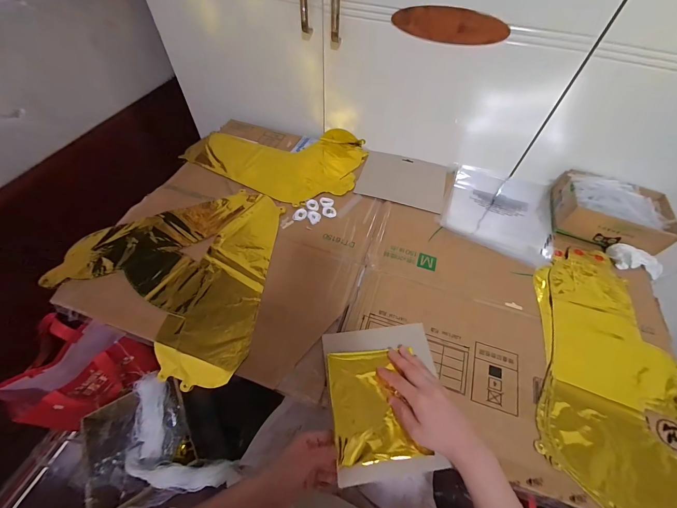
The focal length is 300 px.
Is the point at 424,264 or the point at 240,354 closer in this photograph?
the point at 240,354

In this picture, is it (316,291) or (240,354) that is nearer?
(240,354)

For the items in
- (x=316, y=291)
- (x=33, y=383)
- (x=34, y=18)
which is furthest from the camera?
(x=33, y=383)

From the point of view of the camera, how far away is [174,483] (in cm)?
74.1

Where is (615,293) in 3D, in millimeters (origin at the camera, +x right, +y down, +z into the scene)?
(489, 70, 522)

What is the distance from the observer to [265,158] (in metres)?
0.720

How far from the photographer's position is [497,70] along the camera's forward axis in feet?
1.914

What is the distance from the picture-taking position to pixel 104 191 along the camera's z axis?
91.7 cm

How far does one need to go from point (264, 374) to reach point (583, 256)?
0.624m

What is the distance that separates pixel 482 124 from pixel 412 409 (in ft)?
1.998

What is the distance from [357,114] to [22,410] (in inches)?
42.23

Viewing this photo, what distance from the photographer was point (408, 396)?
0.386 meters

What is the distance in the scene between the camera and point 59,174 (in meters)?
0.784

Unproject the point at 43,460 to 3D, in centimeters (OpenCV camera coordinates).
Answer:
(-104.1, 72.9, 104.2)

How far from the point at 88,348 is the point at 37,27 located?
0.856 m

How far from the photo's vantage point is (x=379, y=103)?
0.678 meters

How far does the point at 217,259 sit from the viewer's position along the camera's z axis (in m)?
0.541

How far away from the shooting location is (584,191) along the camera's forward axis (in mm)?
607

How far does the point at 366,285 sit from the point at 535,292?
30.5 centimetres

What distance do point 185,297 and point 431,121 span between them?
2.109ft

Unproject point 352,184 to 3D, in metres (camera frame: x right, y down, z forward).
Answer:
(0.031, -0.159, 0.672)

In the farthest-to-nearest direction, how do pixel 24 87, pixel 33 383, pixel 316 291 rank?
pixel 33 383
pixel 24 87
pixel 316 291

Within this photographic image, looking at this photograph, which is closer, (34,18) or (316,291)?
(316,291)
